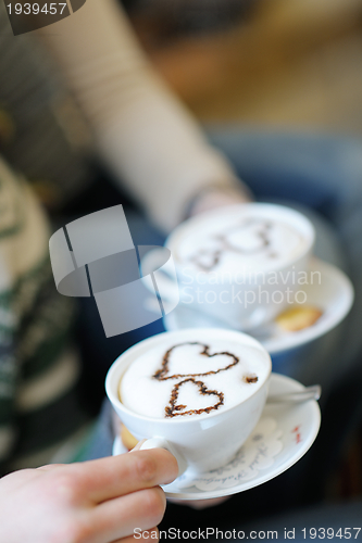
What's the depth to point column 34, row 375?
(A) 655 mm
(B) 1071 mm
(A) 655 mm
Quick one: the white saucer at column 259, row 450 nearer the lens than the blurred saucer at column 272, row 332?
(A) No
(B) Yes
(B) Yes
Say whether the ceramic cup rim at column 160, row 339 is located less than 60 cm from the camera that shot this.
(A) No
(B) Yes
(B) Yes
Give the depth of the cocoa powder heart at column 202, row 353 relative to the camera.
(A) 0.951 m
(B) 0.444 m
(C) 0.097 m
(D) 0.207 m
(B) 0.444 m
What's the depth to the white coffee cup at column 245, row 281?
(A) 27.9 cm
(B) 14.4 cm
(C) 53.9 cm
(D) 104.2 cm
(C) 53.9 cm
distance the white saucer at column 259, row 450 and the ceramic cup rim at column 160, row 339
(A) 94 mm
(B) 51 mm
(A) 94 mm
